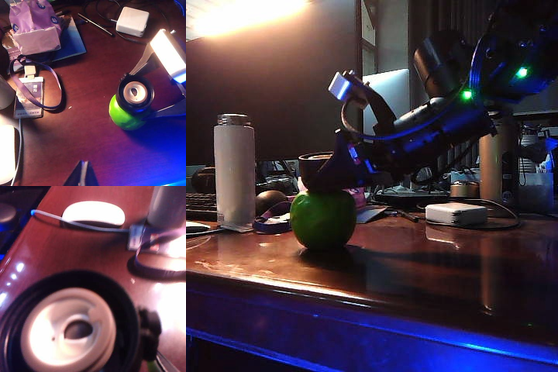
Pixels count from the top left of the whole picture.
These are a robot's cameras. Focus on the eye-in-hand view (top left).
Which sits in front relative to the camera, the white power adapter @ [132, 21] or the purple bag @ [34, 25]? The purple bag sits closer.
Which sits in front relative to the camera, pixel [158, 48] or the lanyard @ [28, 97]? Pixel [158, 48] sits closer.
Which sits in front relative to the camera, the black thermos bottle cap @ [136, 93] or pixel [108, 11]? The black thermos bottle cap @ [136, 93] sits closer.
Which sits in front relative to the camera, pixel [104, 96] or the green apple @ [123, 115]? The green apple @ [123, 115] sits closer.
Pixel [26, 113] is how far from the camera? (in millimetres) Estimated at 398 millimetres.
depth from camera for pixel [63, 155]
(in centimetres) It's 35.6 centimetres away.
